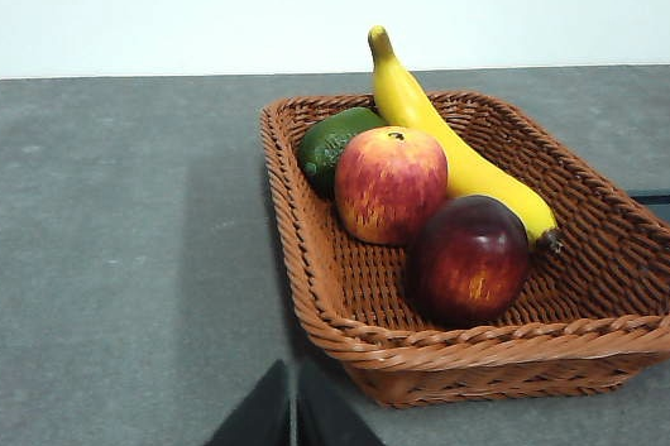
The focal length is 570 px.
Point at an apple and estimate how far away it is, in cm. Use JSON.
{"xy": [392, 167], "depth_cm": 33.2}
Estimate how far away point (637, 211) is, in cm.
30.6
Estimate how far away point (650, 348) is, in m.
0.224
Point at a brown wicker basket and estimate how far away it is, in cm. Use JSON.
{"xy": [626, 274], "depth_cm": 29.8}
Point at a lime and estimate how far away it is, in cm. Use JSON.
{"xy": [322, 145], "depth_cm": 39.9}
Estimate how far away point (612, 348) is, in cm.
22.3
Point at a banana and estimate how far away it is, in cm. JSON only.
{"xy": [403, 104], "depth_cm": 41.4}
